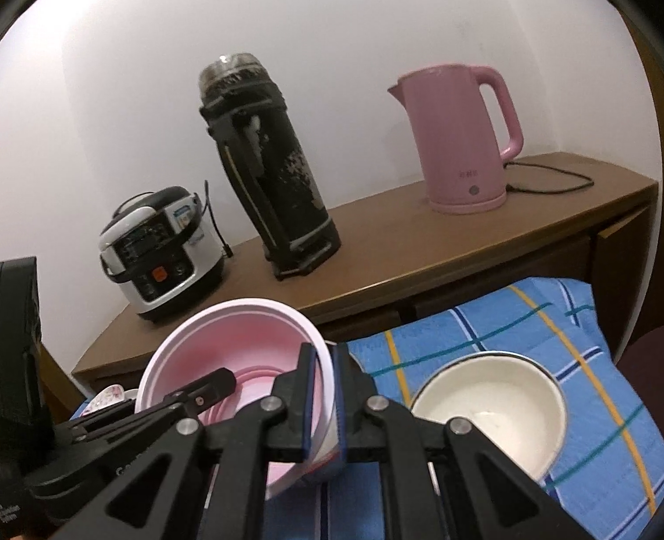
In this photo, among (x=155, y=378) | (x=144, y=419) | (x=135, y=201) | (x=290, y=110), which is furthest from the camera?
(x=290, y=110)

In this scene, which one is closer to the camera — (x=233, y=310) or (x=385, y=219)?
(x=233, y=310)

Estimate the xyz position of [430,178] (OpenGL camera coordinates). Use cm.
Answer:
(15.9, 14.8, -39.7)

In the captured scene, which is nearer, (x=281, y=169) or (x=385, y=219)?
(x=281, y=169)

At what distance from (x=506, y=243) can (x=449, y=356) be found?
0.156 meters

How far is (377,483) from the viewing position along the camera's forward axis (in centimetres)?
14.4

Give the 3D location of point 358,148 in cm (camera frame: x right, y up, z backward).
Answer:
(6.4, 29.0, -59.4)

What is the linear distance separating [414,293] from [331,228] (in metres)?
0.164

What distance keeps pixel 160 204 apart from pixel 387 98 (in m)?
0.536

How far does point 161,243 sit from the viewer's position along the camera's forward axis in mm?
360

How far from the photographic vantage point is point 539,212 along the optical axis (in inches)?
11.72

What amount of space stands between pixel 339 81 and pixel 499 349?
615 millimetres

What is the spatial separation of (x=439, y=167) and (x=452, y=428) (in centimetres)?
38.6

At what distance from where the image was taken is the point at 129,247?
13.16 inches

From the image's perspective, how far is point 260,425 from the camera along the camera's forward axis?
0.215ft

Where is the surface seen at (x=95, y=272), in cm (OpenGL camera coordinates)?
(-66.4, 0.4, -54.0)

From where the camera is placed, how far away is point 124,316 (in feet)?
1.788

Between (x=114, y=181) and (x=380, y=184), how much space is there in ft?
2.514

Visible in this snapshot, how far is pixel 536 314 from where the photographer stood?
8.44 inches

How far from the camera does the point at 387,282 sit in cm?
29.0

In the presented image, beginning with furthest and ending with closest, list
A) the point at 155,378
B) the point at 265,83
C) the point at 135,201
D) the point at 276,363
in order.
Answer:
the point at 135,201
the point at 265,83
the point at 276,363
the point at 155,378

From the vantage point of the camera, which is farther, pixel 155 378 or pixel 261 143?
pixel 261 143

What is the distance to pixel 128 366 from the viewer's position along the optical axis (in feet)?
1.123
